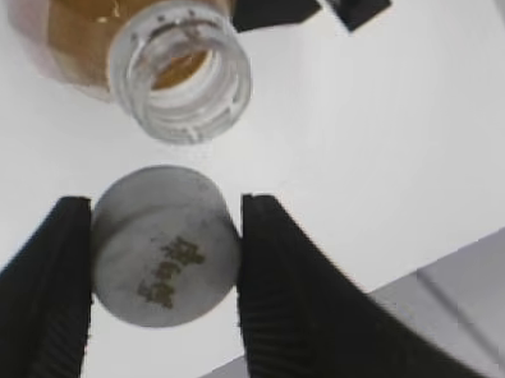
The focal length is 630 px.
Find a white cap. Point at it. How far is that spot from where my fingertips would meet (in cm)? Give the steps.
Where the fingertips would meet: pixel (168, 247), depth ≈ 12.1 cm
White cap: pixel (164, 263), depth ≈ 12.0 cm
Ahead = object depth - fingertip depth = 12.0 - 12.1 = -0.1 cm
Right of the fingertips ≈ -0.1 cm
Down from the fingertips ≈ 0.3 cm
Straight-line distance = √(ahead² + right² + down²) = √((-0.1)² + (-0.1)² + 0.3²) = 0.3 cm
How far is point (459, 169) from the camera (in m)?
0.53
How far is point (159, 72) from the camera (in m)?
0.14
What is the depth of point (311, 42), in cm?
41.1
